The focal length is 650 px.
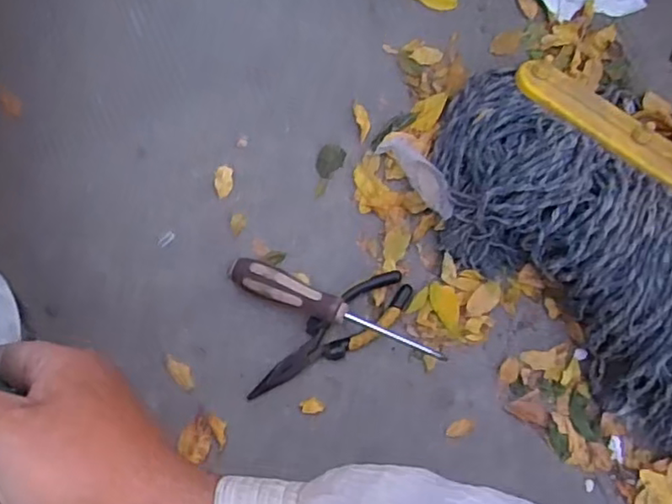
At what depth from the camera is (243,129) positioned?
64.6 cm

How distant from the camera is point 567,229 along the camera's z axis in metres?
0.540

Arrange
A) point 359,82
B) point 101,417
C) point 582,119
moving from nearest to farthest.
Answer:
point 101,417
point 582,119
point 359,82

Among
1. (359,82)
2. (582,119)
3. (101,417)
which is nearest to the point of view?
(101,417)

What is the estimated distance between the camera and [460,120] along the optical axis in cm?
60.7

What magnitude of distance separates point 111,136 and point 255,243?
7.14 inches

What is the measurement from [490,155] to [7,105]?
0.477 metres

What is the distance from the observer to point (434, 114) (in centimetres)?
63.7

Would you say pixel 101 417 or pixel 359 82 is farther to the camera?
pixel 359 82

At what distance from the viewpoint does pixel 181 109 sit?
0.651 meters

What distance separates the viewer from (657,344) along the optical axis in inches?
20.75

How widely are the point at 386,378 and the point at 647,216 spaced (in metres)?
0.266

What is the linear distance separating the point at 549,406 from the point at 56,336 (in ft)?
1.528

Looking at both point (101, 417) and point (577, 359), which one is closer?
point (101, 417)

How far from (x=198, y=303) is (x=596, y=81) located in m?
0.443

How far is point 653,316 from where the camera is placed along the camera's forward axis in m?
0.525

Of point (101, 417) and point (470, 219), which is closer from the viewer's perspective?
point (101, 417)

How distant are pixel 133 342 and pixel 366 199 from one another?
0.859 feet

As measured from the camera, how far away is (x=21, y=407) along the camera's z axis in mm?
257

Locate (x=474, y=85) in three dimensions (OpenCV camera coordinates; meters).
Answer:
(0.132, -0.158, 0.618)

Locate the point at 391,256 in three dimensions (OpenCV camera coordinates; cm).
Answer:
(5.3, 0.4, 61.8)

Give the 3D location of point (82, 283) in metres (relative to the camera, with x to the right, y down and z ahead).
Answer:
(-0.244, 0.030, 0.624)

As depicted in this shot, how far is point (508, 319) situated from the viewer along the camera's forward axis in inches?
23.82
